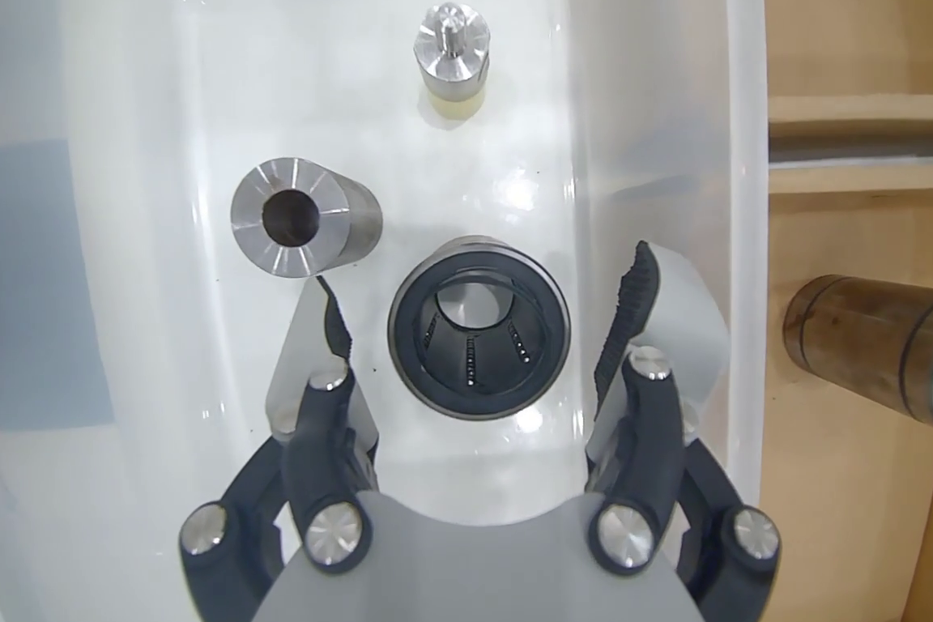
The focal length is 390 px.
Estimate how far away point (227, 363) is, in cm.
17.4
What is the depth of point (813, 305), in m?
0.175
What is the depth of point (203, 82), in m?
0.161
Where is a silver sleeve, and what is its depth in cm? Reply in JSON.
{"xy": [304, 231], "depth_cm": 12.7}
